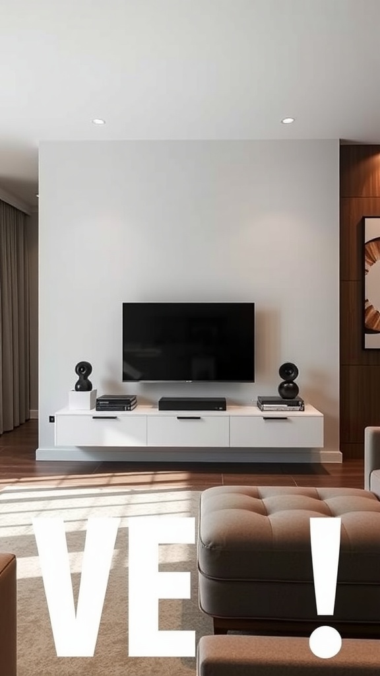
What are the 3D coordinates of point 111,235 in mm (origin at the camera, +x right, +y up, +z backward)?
(-657, 863, -4809)

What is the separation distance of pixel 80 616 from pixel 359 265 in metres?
3.70

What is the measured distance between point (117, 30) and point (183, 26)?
346 mm

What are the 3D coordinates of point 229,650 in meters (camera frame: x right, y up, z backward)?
(0.07, -0.55, -1.01)

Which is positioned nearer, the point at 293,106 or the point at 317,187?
the point at 293,106

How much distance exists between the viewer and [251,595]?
185 cm

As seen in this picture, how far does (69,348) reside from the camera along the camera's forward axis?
4809 millimetres

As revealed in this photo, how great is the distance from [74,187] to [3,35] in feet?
5.95

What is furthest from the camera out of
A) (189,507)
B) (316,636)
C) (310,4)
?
(189,507)

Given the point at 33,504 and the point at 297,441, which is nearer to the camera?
the point at 33,504

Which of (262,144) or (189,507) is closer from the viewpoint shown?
(189,507)

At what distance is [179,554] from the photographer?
8.87 feet

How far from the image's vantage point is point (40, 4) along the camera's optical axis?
2.74m

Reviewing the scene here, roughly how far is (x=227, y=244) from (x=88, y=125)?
1447 mm

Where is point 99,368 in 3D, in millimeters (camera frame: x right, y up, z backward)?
(-758, -253, -4812)

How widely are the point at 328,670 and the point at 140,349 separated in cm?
382

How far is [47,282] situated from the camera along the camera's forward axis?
482 centimetres

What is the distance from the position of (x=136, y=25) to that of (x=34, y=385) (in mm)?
5337

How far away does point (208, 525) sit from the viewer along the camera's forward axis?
2.00 metres

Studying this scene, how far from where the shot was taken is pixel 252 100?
3.91 meters

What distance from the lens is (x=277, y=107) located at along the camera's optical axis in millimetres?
4055

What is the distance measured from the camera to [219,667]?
38.5 inches

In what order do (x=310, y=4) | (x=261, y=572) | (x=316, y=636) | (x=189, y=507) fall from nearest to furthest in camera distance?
(x=316, y=636) → (x=261, y=572) → (x=310, y=4) → (x=189, y=507)
